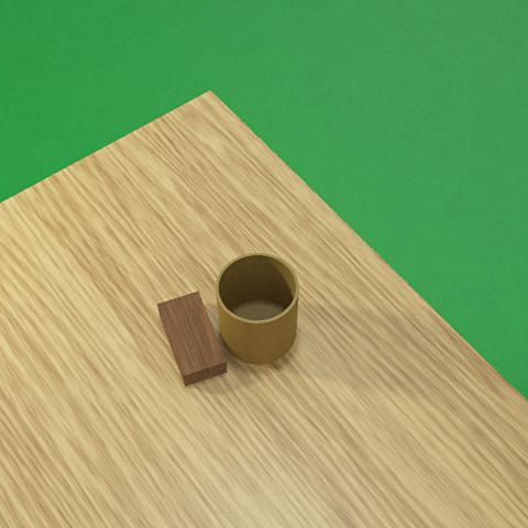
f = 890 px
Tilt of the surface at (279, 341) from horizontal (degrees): 89
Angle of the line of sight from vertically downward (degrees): 34
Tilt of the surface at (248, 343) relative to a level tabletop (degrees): 90
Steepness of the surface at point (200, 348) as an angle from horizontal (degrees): 0
